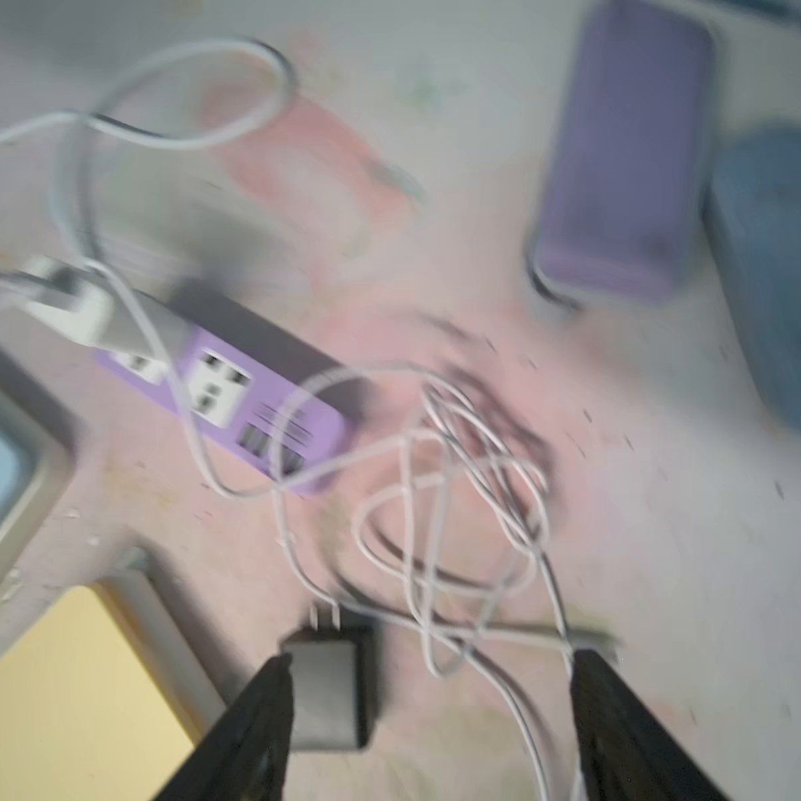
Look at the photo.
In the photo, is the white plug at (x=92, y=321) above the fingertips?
Yes.
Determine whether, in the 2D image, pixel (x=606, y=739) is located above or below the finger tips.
Pixel (x=606, y=739) appears below the finger tips in the 2D image.
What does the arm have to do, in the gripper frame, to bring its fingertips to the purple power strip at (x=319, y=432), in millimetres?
The gripper should go 58 mm left, 31 mm down and 156 mm forward.
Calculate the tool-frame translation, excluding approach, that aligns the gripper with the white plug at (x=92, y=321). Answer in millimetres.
To line the gripper up with the white plug at (x=92, y=321) in its own frame, it should move 156 mm left and 30 mm up.
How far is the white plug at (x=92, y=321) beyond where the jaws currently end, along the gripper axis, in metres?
0.143 m along the approach axis.
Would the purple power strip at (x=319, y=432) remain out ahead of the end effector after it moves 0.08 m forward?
Yes
